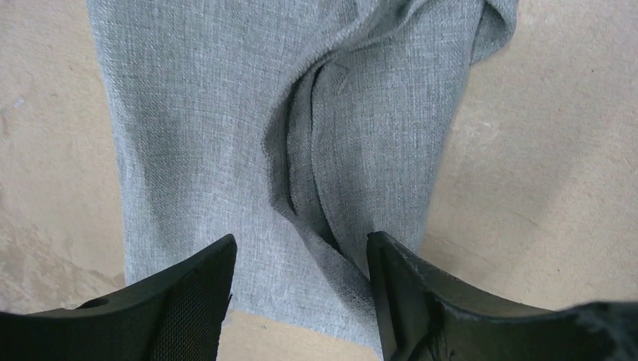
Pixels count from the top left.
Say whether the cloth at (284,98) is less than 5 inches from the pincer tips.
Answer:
Yes.
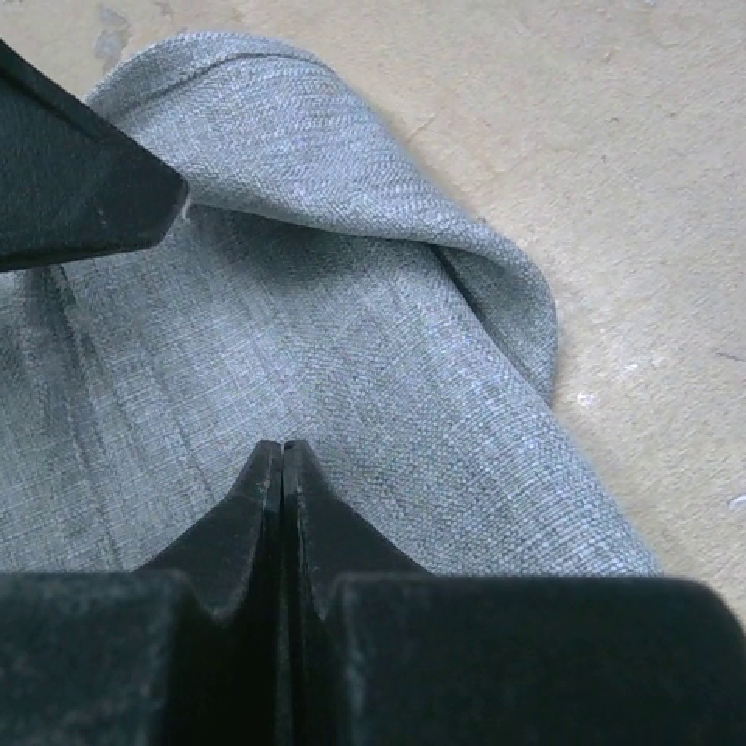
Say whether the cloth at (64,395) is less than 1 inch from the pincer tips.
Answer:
No.
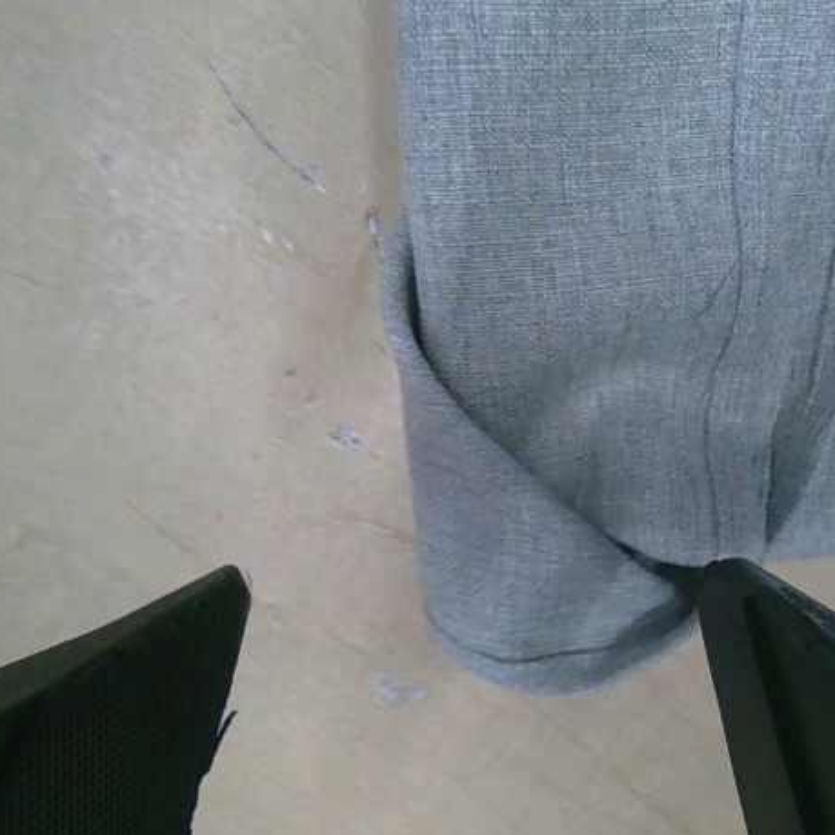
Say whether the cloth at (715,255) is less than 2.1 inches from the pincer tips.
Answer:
No.
